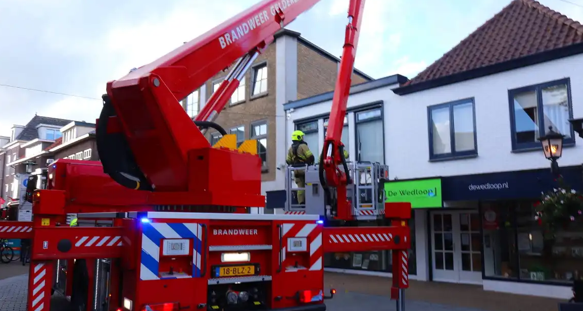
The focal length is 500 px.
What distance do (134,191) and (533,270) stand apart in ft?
30.9

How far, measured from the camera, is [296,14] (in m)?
7.84

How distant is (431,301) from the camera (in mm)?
10698

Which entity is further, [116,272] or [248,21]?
[248,21]

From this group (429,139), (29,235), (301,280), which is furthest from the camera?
(429,139)

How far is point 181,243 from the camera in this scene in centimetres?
472

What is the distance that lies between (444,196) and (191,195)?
8.83 m

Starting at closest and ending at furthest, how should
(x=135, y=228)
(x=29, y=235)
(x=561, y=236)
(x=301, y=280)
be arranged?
(x=135, y=228) → (x=301, y=280) → (x=29, y=235) → (x=561, y=236)

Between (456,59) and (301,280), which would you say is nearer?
(301,280)

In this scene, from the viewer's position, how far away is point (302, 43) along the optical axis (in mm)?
19549

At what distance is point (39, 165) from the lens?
46.0 meters

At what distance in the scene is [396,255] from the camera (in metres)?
6.38

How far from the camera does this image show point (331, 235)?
5.98 m

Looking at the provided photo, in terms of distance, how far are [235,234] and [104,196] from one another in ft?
11.3

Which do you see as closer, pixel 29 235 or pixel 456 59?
pixel 29 235

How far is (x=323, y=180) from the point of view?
805 cm

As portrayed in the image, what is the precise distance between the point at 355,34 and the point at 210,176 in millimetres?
5285

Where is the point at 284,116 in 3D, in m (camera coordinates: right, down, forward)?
(-0.25, -1.41, 18.19)

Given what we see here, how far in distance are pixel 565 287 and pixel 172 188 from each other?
30.1ft

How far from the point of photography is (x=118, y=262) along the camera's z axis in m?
5.00

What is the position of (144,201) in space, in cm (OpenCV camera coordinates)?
(-168, 53, 578)

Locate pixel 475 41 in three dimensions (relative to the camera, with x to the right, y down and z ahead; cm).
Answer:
(508, -315, 1389)

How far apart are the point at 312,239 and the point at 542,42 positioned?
9.10 m
